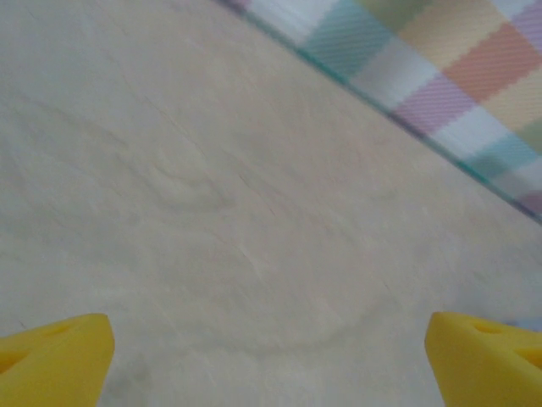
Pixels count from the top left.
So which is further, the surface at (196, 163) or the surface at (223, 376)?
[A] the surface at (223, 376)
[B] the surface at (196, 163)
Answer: B
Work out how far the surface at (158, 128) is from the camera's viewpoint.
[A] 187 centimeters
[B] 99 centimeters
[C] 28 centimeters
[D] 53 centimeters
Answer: C
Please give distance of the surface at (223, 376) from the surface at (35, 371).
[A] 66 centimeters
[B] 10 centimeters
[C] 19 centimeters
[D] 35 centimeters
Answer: C
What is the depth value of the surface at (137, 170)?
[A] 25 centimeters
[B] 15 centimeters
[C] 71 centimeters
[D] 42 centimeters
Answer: A
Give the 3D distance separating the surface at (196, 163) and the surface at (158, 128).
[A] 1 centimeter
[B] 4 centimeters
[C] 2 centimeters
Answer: B
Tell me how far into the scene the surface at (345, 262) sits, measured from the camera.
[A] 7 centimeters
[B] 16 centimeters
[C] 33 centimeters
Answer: C
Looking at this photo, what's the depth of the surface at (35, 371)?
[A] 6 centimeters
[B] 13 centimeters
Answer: A
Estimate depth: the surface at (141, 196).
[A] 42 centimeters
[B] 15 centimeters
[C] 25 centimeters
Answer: C
